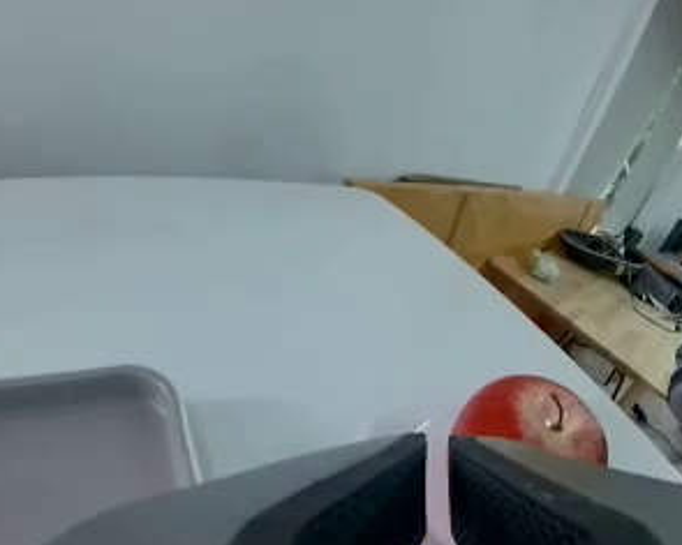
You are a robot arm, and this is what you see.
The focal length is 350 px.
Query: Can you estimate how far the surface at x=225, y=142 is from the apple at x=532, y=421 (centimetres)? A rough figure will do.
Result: 59
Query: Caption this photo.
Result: A gripper reaches toward a red apple on a white table beside a grey tray.
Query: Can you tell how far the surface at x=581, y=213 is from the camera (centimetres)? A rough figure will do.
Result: 153
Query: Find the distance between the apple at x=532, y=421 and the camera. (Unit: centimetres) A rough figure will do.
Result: 13
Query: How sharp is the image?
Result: It is somewhat soft and low in detail, especially in the background.
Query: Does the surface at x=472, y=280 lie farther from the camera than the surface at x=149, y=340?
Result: yes
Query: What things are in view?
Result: Red apple, grey tray, white table, gripper, cluttered wooden desk
